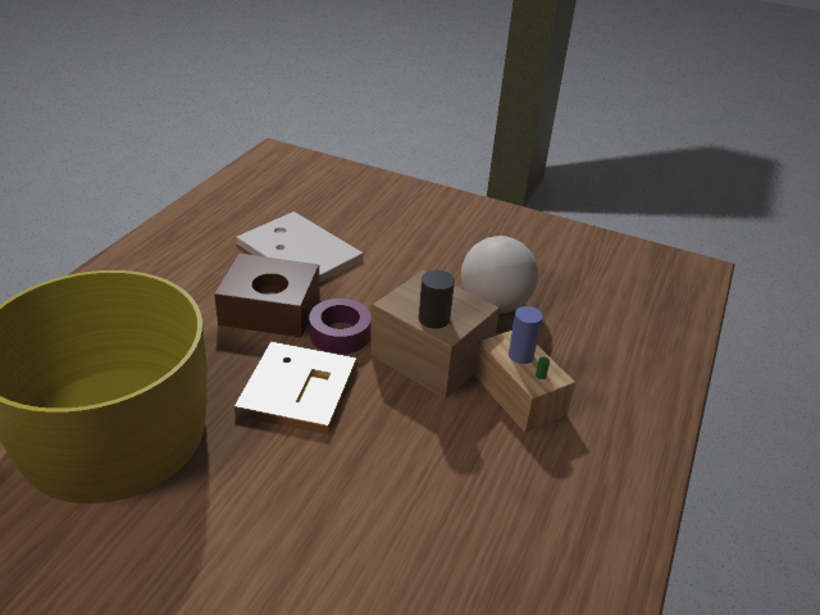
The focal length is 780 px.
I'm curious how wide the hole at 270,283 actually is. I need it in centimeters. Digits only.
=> 3.0
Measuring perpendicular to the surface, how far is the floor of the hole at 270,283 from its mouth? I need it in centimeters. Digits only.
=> 1.2
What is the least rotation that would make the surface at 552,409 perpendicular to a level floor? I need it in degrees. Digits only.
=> 0
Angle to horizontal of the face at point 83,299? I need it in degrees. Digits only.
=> 89
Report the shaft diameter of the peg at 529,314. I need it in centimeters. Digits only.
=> 2.0
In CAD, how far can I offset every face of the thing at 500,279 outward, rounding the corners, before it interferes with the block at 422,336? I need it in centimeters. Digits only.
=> 2.8
